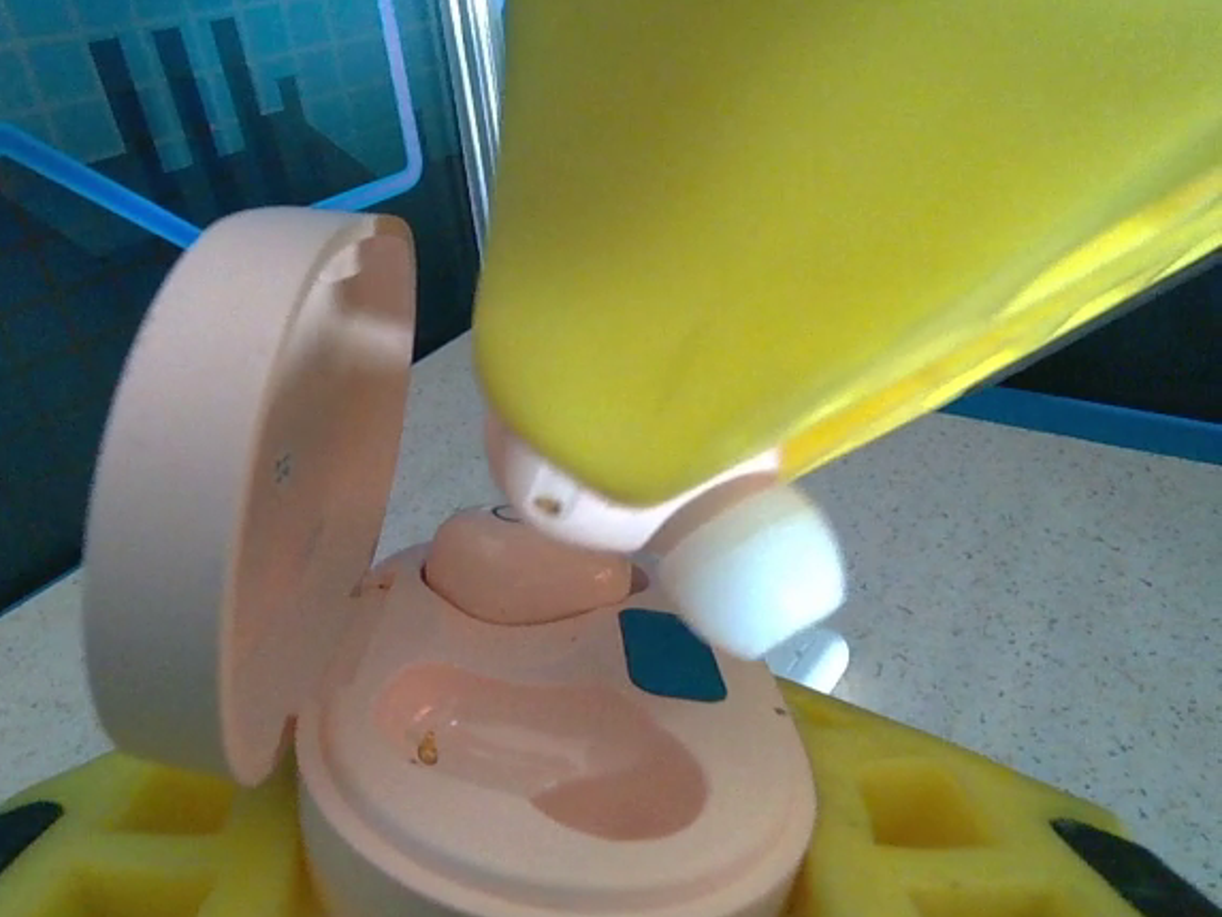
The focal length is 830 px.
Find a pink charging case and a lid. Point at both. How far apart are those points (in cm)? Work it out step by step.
Pink charging case: at (497, 860), depth ≈ 4.8 cm
Lid: at (222, 506), depth ≈ 4.3 cm
Difference across the image ≈ 2.5 cm
Depth difference = 4.8 − 4.3 = 0.5 cm
Total distance = √(difference across the image² + depth difference²) = √(2.5² + 0.5²) = 2.5 cm
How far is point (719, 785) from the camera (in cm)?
5.6
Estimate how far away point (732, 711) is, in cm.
6.4
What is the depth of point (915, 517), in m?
0.47
